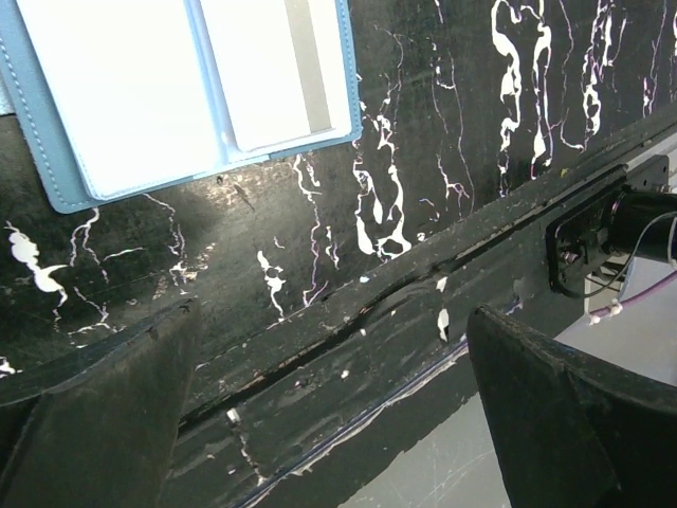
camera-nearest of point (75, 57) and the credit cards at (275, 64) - point (75, 57)
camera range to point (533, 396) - 100 mm
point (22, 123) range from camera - 168 mm
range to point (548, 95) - 352 mm
